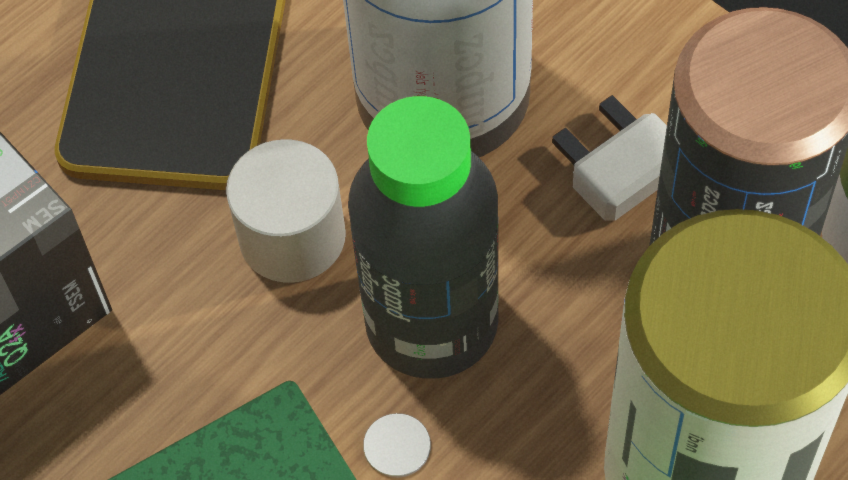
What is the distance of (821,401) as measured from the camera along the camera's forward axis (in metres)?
0.498

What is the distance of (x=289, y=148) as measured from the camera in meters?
0.641

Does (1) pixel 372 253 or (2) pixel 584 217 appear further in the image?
(2) pixel 584 217

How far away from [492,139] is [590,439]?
117 mm

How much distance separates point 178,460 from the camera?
0.587 meters

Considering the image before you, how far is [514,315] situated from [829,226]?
0.113m

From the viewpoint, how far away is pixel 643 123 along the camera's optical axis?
0.664 metres

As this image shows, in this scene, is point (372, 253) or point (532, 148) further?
point (532, 148)

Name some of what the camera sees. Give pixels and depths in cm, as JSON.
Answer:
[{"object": "bottle", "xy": [425, 240], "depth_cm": 55.9}, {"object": "cylinder", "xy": [286, 210], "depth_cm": 62.9}]

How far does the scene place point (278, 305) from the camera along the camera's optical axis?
2.138 feet

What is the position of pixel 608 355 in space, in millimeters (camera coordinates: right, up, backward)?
(63, -39, -638)

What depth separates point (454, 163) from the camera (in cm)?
54.0

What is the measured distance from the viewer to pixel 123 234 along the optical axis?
0.667 meters

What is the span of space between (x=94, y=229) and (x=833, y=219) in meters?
0.259

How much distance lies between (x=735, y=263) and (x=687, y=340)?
2.7 cm

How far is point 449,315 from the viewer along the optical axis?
596 millimetres

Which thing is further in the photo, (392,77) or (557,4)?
(557,4)

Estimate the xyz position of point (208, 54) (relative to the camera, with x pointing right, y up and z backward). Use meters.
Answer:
(-0.080, 0.069, -0.693)
